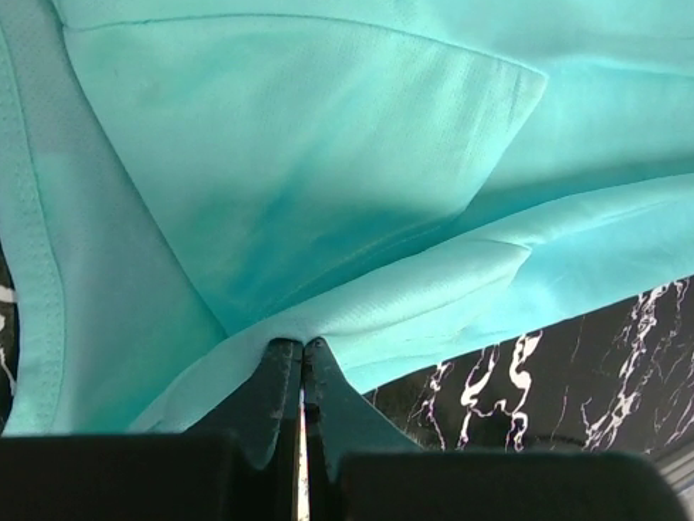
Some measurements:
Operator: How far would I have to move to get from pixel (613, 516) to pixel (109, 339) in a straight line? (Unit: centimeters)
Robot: approx. 19.9 cm
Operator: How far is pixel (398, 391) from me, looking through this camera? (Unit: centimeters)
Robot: approx. 30.3 cm
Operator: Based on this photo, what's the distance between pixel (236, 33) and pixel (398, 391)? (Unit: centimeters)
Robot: approx. 20.0 cm
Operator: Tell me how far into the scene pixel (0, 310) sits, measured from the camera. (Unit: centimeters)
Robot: approx. 17.3 cm
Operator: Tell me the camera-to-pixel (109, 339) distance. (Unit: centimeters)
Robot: approx. 20.1 cm
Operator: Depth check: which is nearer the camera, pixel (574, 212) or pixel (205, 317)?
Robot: pixel (205, 317)
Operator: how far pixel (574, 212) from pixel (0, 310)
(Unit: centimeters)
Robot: approx. 27.5 cm
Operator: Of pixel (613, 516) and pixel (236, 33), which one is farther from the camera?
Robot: pixel (236, 33)
